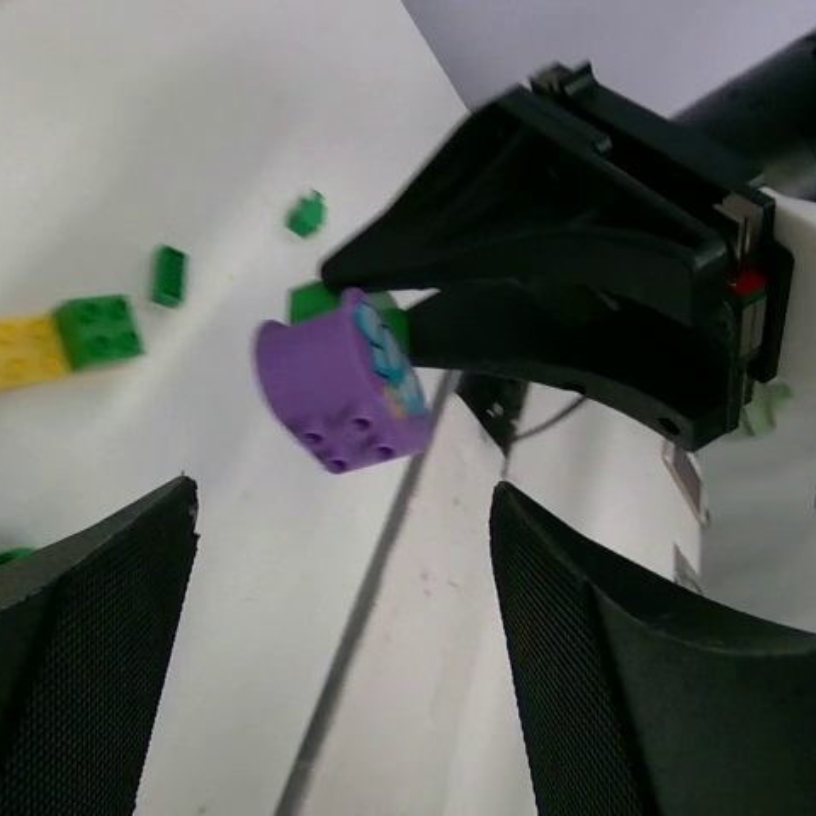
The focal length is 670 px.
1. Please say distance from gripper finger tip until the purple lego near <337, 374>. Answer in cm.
4.9 cm
